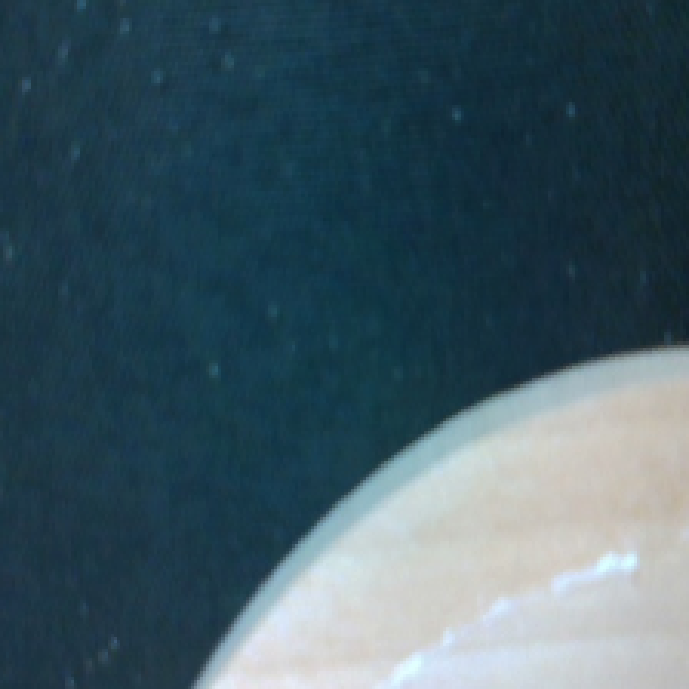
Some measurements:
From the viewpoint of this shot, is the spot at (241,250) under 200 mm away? yep
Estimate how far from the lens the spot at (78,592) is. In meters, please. 0.072
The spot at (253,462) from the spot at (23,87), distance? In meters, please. 0.030
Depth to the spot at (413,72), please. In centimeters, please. 6.4
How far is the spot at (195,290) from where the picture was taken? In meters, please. 0.068
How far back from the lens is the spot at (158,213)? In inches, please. 2.6
